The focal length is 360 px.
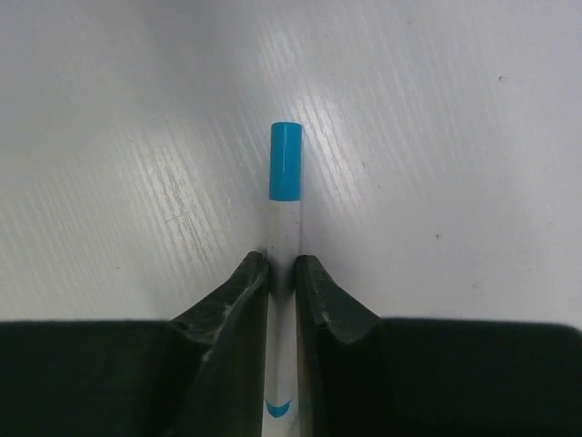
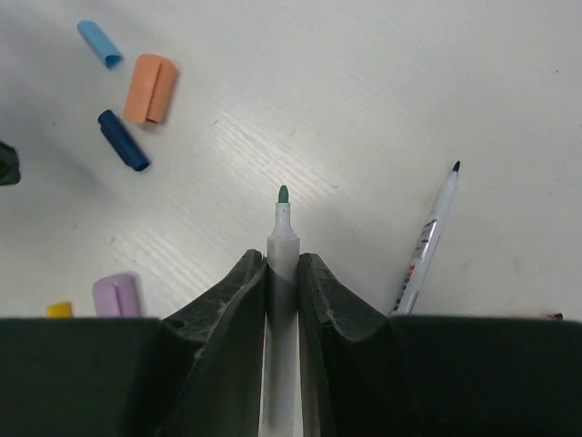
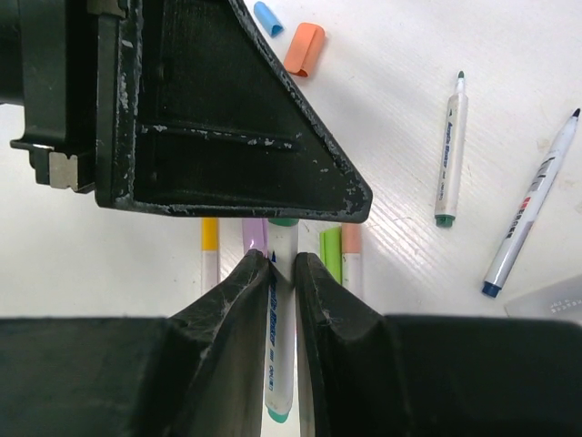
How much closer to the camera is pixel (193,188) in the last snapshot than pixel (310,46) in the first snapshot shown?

29 millimeters

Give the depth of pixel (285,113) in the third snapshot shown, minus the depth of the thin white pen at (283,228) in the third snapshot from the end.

-25 millimeters

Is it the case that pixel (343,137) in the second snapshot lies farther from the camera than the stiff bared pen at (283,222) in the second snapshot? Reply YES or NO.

YES

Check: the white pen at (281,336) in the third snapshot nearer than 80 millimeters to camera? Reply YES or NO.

NO

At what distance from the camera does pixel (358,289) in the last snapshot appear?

252 millimeters

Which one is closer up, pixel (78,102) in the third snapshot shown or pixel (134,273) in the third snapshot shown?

Pixel (78,102) in the third snapshot shown

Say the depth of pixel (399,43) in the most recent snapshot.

271 millimeters

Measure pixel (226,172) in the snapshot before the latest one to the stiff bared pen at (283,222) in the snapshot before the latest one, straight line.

97 millimeters

